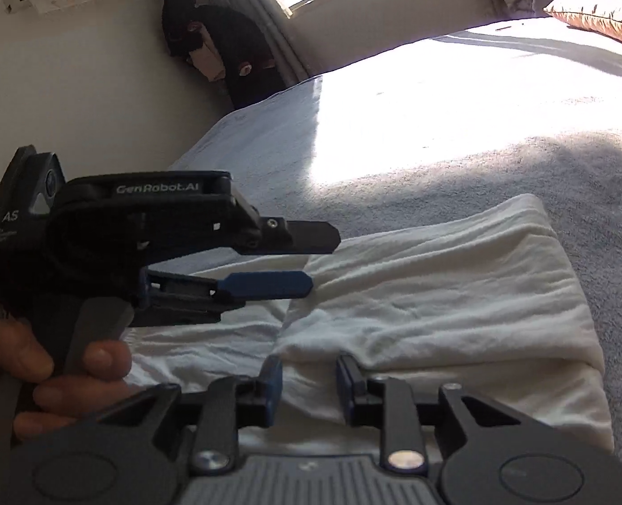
Prompt: Work out which of the dark bag at pixel (x=216, y=40) and the bed cover at pixel (x=579, y=183) is closer to the camera. Use a full sentence.
Response: In the depth comparison of the dark bag at pixel (x=216, y=40) and the bed cover at pixel (x=579, y=183), the closer one is the bed cover.

Prompt: Depth reading at the point at (x=86, y=120)? Use a full sentence.
Response: The estimated depth of the point at (x=86, y=120) from the camera is 4.7 feet.

Prompt: Estimate the distance between the camera and the point at (x=240, y=80). Use a full sentence.
Response: The depth of the point at (x=240, y=80) is 7.0 feet.

Prompt: In terms of distance from the camera, by what margin does the point at (x=167, y=60) exceed the point at (x=496, y=495)? Use a full sentence.
Response: The camera's distance to the point at (x=167, y=60) is greater than its distance to the point at (x=496, y=495) by 6.4 feet.

Prompt: Judging from the image, how far is the bed cover at pixel (x=579, y=183) from the dark bag at pixel (x=216, y=40)? Use a full sentence.
Response: The Euclidean distance from the bed cover at pixel (x=579, y=183) to the dark bag at pixel (x=216, y=40) measures 7.9 feet.

